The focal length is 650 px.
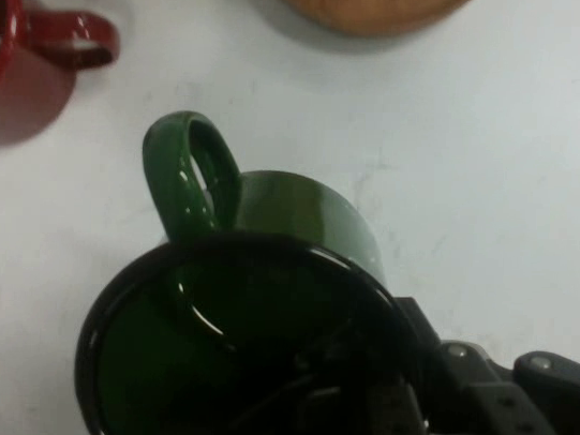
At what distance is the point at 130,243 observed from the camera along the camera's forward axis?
0.34 metres

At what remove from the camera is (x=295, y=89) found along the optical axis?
347 millimetres

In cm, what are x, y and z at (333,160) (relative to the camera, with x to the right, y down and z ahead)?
(2.3, -3.1, 34.6)

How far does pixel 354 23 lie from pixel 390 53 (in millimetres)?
27

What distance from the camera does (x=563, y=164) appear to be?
343mm

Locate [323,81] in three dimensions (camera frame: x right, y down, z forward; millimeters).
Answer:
(18, -73, 347)

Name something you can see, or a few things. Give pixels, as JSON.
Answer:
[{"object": "green mug", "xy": [259, 313]}]

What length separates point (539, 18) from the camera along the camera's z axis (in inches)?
13.63

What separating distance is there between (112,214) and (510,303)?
8.46 inches

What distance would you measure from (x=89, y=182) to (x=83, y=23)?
89mm

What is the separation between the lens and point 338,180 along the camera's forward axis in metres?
0.35

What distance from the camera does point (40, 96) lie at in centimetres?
32.0

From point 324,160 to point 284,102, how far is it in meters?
0.04

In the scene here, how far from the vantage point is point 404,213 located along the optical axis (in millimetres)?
344

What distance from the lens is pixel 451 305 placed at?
0.34 meters
